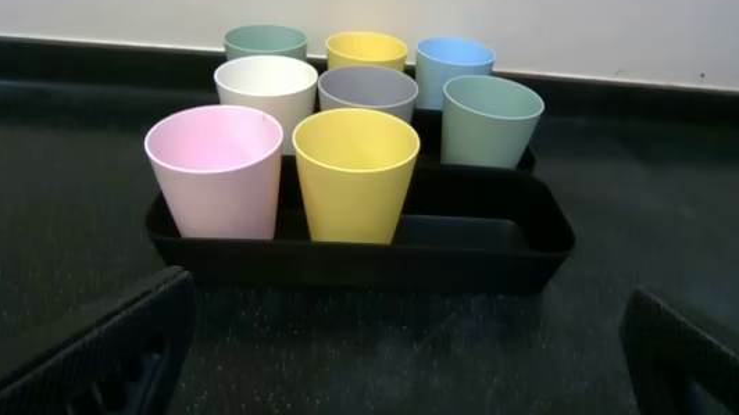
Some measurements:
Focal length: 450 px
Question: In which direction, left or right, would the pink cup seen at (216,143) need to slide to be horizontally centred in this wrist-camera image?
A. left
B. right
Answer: B

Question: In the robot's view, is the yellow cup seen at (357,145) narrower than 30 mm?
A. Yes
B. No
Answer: B

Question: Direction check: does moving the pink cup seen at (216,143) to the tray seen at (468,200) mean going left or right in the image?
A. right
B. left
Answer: A

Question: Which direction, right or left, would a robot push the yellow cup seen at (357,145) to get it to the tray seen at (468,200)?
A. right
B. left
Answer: A

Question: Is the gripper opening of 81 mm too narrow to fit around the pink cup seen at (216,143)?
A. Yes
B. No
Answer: B

